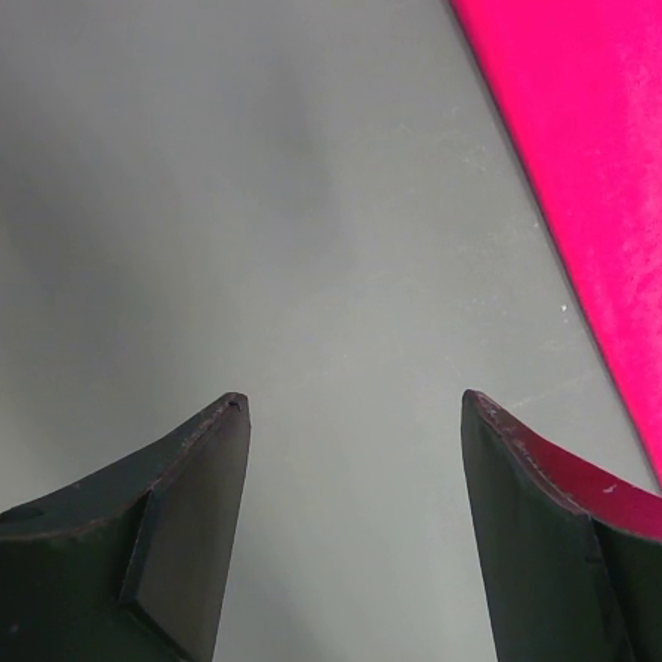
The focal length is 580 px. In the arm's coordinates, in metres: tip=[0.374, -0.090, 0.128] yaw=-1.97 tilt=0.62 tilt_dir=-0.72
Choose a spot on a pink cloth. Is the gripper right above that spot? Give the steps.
Pink cloth: pixel (634, 85)
Going straight down, the gripper lands at: (299, 306)
Offset right in the picture ~ 0.147 m
Offset up in the picture ~ 0.091 m
Picture right, in the arm's axes = (cos(yaw), sin(yaw)) = (cos(-1.97), sin(-1.97)) = (-0.389, -0.921)
Picture up, in the arm's axes = (-sin(yaw), cos(yaw)) = (0.921, -0.389)
Move = offset right * picture right + offset up * picture up = 0.147 * (-0.389, -0.921) + 0.091 * (0.921, -0.389) = (0.027, -0.171) m
Target = tip + move = (0.374, -0.090) + (0.027, -0.171) = (0.401, -0.261) m
Length of the move = sqrt(0.027**2 + (-0.171)**2) = 0.173 m
Lined up (within 0.02 m)? 0.173 >= 0.02, so no
